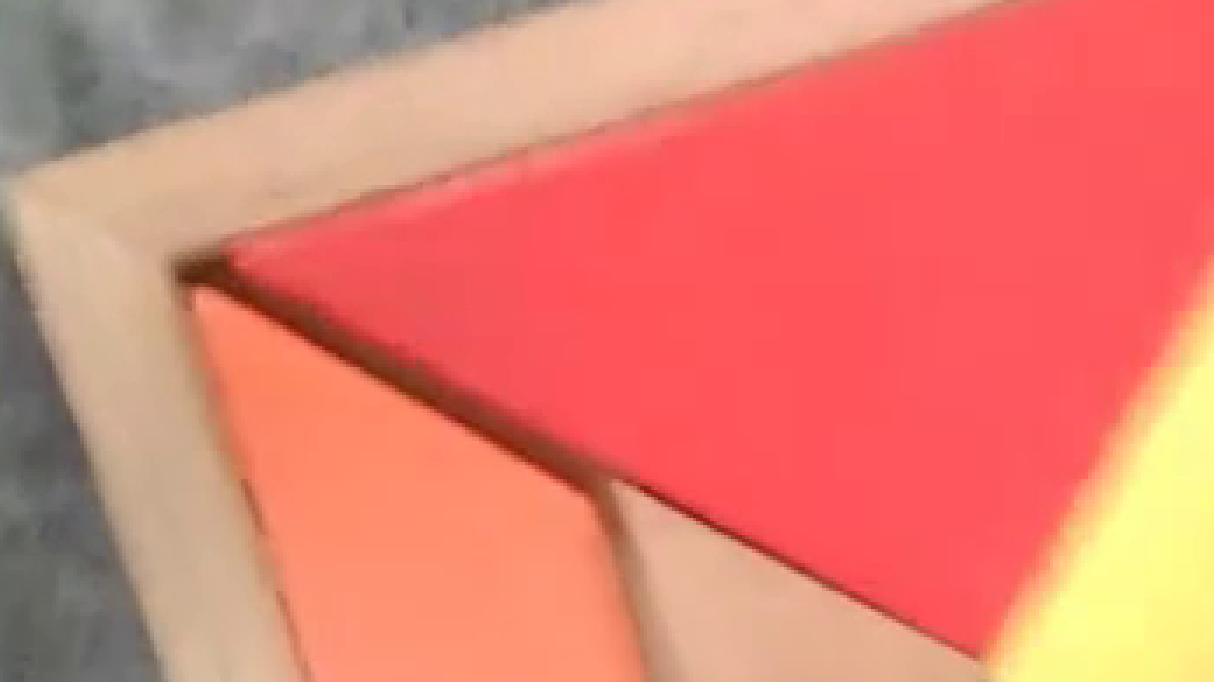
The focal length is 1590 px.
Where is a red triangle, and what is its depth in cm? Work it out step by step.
Pixel: (855, 302)
Endpoints: (828, 64), (1000, 618)
Size in pixels = sqrt((1000 - 828)^2 + (618 - 64)^2) = 580 px
Real size: about 4.8 cm
Depth = focal length * real size / size in pixels = 1590 * 4.8 / 580 = 13.2 cm
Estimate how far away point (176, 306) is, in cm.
13.0
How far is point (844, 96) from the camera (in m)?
0.13
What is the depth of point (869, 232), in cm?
12.9
